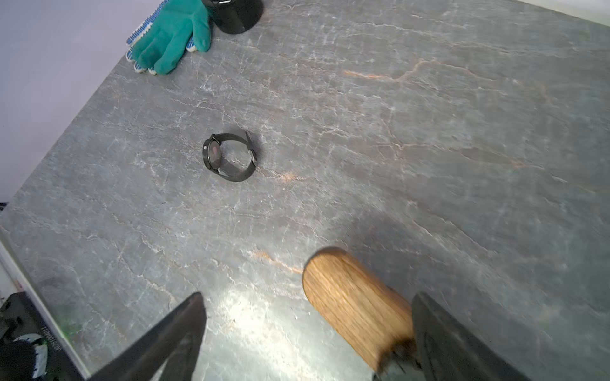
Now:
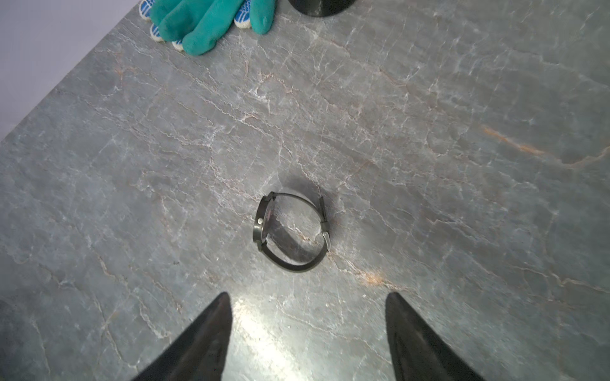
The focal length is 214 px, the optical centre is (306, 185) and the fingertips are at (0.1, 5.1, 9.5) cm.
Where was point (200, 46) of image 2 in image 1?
[166, 67]
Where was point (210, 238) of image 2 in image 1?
[183, 181]
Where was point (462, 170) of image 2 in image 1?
[334, 98]
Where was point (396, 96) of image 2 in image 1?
[290, 66]
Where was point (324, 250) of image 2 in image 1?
[252, 165]
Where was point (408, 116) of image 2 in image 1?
[299, 77]
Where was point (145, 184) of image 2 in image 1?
[138, 160]
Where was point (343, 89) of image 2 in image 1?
[258, 71]
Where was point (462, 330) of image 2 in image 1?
[346, 191]
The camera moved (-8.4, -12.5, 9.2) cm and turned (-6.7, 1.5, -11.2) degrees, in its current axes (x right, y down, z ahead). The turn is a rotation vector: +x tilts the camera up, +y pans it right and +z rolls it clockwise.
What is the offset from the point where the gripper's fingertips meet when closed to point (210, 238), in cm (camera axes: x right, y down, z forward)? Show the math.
Same point in image 1: (183, 181)
Lens distortion: small
Corrected for the turn = (183, 181) rotated by (6.7, -1.5, 11.2) degrees = (179, 130)
Parallax in y = 130 − 238 = -108 px
Pixels from centre = 130 − 185 = -55 px
Depth = (focal length × move down − pixels from centre × move ahead) ÷ parallax = (214 × (-12.5) − (-55) × 9.2) ÷ (-108) = (-2675 − (-506)) ÷ (-108) = -2169 ÷ (-108) = 20.1 cm
Right of the camera ≈ -9.1 cm
Down from the camera ≈ 4.7 cm
Offset = (right, down, depth) − fingertips = (-9.1, 4.7, 20.1) − (0.1, 5.1, 9.5) = (-9.2, -0.4, 10.6) cm
Would the fingertips close on that exact spot? no
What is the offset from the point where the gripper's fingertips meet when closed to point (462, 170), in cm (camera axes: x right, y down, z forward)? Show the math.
Same point in image 1: (334, 98)
Lens distortion: small
Corrected for the turn = (334, 98) rotated by (6.7, -1.5, 11.2) degrees = (349, 75)
Parallax in x = 349 − 462 = -113 px
Pixels from centre = 349 − 306 = 43 px
Depth = (focal length × move right − pixels from centre × move ahead) ÷ parallax = (214 × (-8.4) − 43 × 9.2) ÷ (-113) = (-1797.6 − 395.6) ÷ (-113) = -2193.2 ÷ (-113) = 19.4 cm
Right of the camera = (x − centre x) × depth ÷ focal length = (462 − 306) × 19.4 ÷ 214 = 14.1 cm
Down from the camera = (y − centre y) × depth ÷ focal length = (170 − 185) × 19.4 ÷ 214 = -1.4 cm
Offset = (right, down, depth) − fingertips = (14.1, -1.4, 19.4) − (0.1, 5.1, 9.5) = (14.0, -6.5, 9.9) cm
Would the fingertips close on that exact spot? no
